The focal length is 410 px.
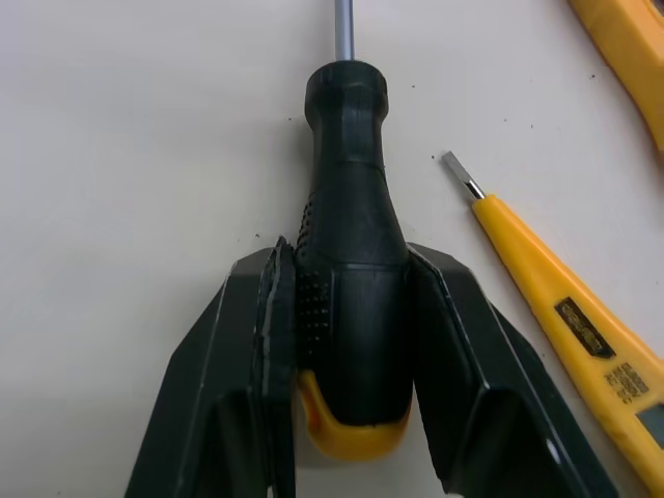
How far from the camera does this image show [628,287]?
10.4cm

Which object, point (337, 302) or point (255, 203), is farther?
point (255, 203)

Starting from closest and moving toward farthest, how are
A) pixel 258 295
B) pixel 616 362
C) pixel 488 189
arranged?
pixel 258 295 → pixel 616 362 → pixel 488 189

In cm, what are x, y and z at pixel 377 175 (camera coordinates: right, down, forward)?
(1.0, -1.6, 9.4)

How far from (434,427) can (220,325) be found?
1.62 inches

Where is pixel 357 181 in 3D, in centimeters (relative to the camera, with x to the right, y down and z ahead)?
(0.6, -1.5, 9.1)

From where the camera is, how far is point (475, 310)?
0.066 m

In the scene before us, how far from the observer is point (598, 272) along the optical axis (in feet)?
0.346

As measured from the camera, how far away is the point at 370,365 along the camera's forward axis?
7.4cm

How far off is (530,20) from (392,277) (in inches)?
4.49

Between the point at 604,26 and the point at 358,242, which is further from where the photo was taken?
the point at 604,26

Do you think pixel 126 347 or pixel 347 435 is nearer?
pixel 347 435

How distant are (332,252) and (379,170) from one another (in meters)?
0.027

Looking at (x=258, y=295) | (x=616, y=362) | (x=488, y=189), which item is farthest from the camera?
(x=488, y=189)

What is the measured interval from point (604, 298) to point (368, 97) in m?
0.079

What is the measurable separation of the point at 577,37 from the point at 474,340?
0.124 metres

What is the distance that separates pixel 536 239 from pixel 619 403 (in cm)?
4.1

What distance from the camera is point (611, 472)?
0.092 meters

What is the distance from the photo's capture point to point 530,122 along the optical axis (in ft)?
0.401

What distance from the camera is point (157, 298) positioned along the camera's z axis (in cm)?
10.2

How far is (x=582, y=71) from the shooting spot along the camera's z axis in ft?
0.423

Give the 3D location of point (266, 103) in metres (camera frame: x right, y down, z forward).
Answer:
(-0.020, -0.043, 0.121)

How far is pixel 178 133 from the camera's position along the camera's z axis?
119mm
